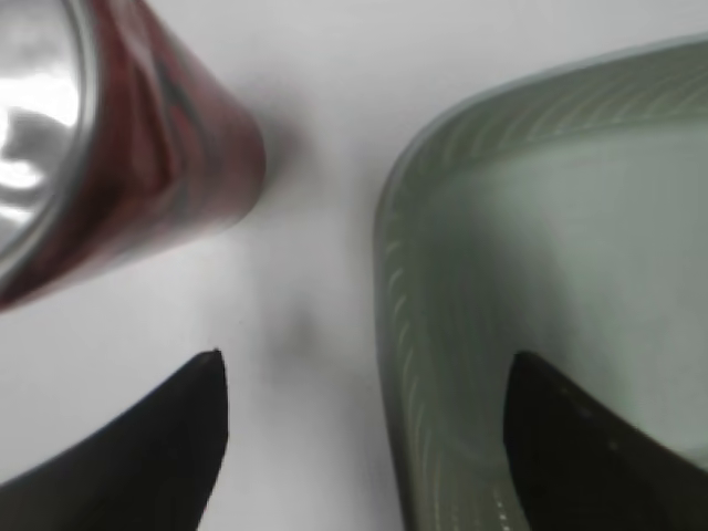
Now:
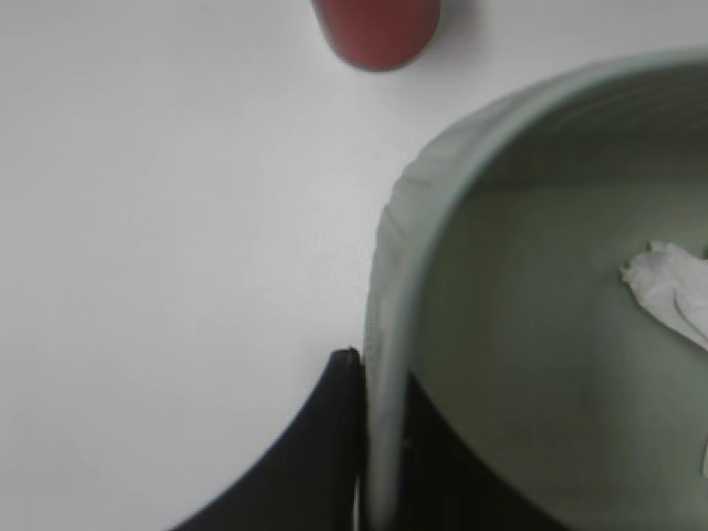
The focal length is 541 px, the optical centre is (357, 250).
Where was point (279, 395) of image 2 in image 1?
out of view
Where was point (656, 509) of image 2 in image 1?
out of view
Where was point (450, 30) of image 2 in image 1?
[288, 174]
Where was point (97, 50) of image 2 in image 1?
out of view
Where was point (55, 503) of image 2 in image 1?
out of view
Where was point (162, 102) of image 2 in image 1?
out of view
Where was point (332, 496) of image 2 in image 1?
on the gripper
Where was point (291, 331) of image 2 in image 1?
out of view
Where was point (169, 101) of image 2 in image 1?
out of view
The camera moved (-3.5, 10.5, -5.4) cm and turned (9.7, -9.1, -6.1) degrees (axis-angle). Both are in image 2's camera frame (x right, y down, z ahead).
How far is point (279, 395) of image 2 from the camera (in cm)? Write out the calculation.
Match in image 1: out of view, so can't triangulate
Estimated depth ≈ 24.7 cm
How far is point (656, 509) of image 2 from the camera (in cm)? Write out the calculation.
Match in image 1: out of view, so can't triangulate
Estimated depth ≈ 17.9 cm
